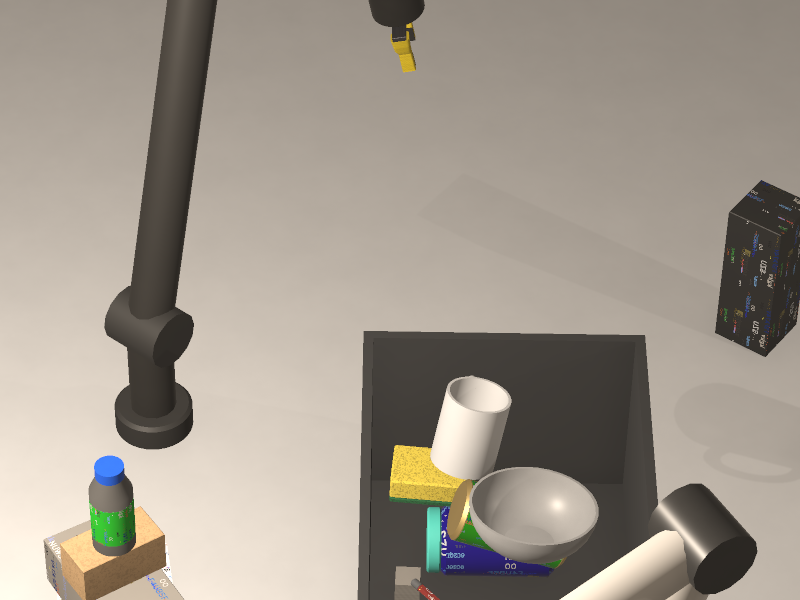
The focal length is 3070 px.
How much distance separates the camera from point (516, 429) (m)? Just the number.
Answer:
3.35
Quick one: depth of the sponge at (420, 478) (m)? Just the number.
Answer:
3.26
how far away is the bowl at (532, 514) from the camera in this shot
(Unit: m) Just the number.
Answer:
3.17
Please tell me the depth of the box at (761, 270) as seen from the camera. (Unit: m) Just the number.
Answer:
3.48
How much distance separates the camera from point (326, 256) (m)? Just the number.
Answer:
3.68
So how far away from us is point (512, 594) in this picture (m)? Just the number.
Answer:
3.28
